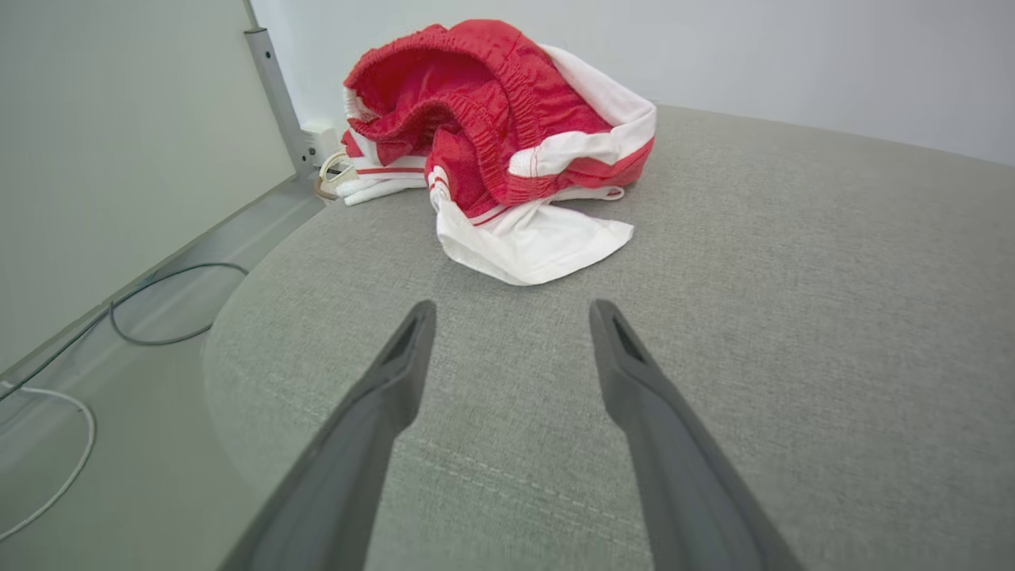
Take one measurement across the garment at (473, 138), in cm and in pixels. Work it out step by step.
True size ~ 17.5 cm
Edge pixels: (346, 79), (602, 198)
Size in pixels = sqrt((602 - 346)**2 + (198 - 79)**2) = 282 px
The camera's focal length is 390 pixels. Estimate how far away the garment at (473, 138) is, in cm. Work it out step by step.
Depth = focal length * true size / size in pixels = 390 * 17.5 / 282 = 24.2 cm
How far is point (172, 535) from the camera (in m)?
0.411
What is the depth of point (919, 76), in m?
0.456
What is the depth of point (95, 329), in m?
0.635
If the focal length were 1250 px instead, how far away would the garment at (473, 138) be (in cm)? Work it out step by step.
Depth = focal length * true size / size in pixels = 1250 * 17.5 / 282 = 77.6 cm
